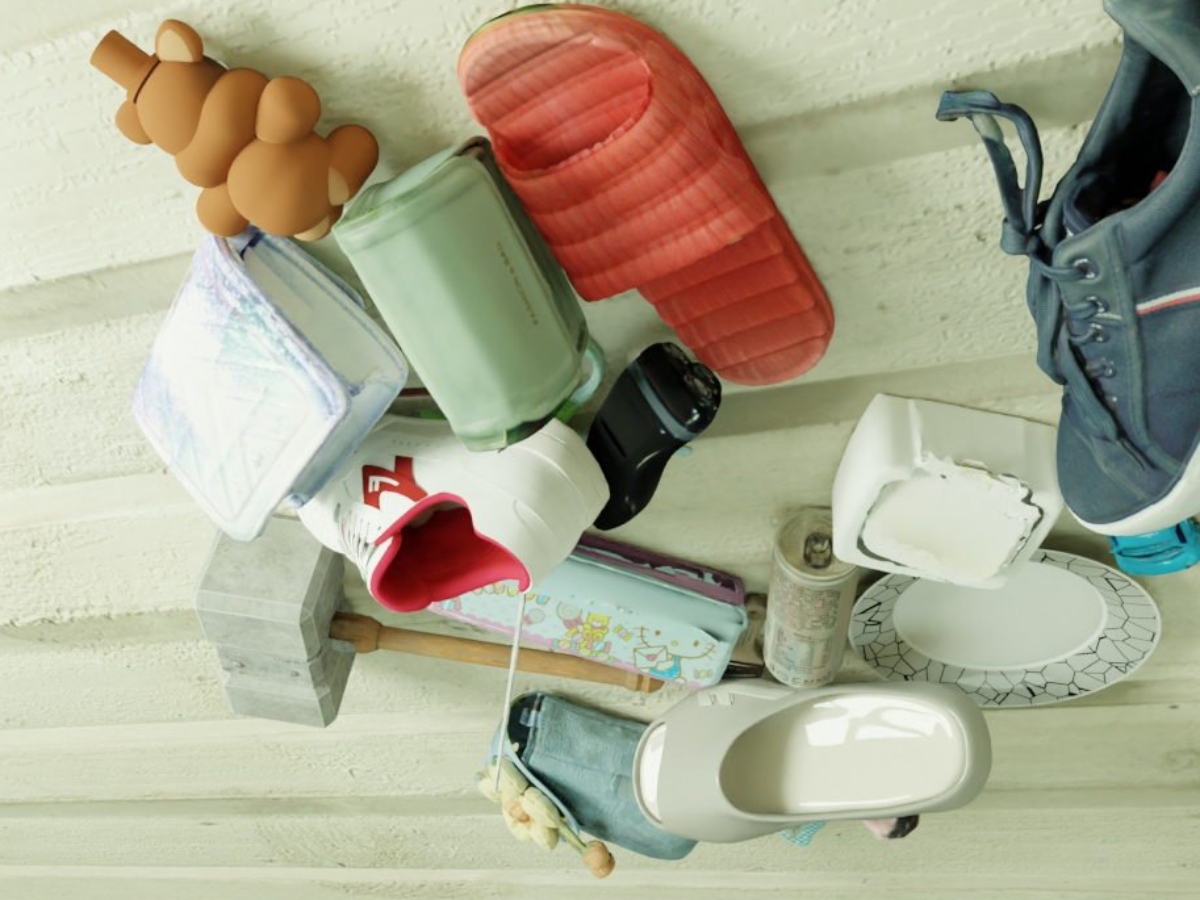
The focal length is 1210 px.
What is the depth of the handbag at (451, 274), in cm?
55.8
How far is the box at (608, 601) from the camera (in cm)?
80.4
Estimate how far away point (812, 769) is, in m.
0.775
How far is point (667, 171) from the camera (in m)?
0.531
